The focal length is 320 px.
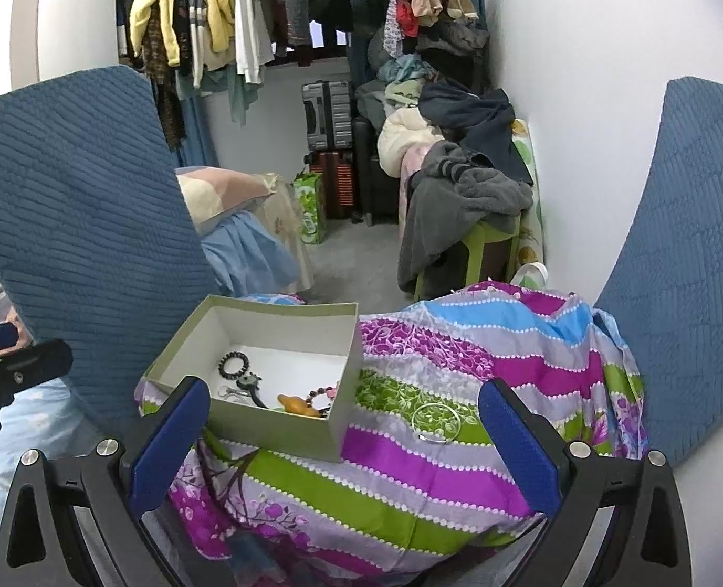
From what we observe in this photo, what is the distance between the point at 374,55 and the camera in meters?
1.477

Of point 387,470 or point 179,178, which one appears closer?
point 387,470

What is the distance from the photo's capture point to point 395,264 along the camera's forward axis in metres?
1.528

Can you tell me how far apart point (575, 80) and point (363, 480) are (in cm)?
96.6

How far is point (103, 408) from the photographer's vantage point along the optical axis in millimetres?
311

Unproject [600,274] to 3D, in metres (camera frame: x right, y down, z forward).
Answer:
(0.540, -0.038, 0.578)

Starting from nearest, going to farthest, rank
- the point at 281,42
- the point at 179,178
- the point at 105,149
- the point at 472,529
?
the point at 472,529
the point at 105,149
the point at 179,178
the point at 281,42

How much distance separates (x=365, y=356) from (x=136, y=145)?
48.9cm

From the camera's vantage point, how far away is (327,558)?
297 millimetres

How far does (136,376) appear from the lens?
0.381 meters

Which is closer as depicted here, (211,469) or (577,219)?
(211,469)

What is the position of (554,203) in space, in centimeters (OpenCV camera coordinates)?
(59.6, -27.0, 83.4)

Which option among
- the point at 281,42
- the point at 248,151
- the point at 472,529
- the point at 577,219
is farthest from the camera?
the point at 248,151

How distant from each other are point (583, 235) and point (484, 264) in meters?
0.314

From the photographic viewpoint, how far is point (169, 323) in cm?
46.0

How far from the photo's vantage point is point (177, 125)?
1.475m

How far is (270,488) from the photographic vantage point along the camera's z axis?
32.1 cm

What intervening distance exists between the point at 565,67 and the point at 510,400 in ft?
3.165

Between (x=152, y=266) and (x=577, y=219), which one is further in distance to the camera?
(x=577, y=219)

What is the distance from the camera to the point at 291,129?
7.103 ft

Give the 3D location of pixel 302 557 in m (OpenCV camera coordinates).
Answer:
(-0.067, 0.332, 0.298)

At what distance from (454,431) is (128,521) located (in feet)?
1.337

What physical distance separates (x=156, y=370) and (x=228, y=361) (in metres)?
0.157
